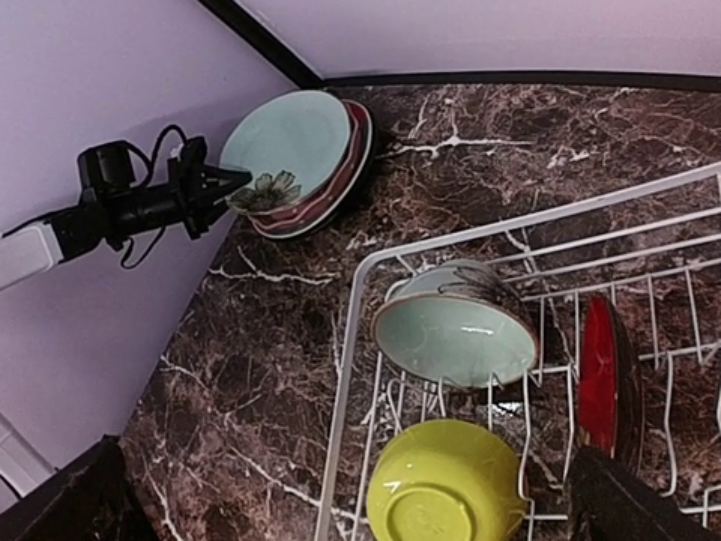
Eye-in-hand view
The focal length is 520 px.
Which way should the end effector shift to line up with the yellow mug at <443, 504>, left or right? right
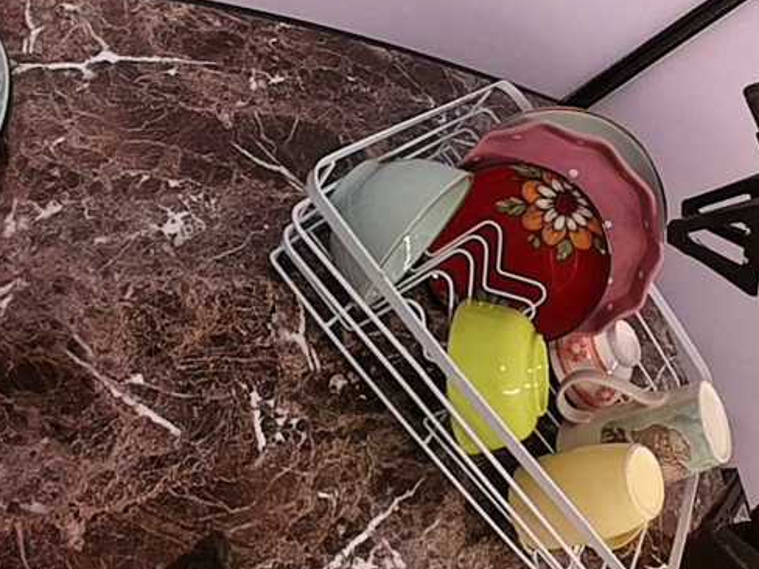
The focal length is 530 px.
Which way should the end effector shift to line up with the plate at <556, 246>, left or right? right
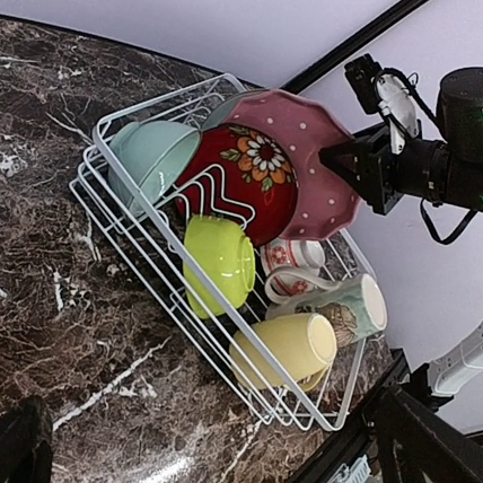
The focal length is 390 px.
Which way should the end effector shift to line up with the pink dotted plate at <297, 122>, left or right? right
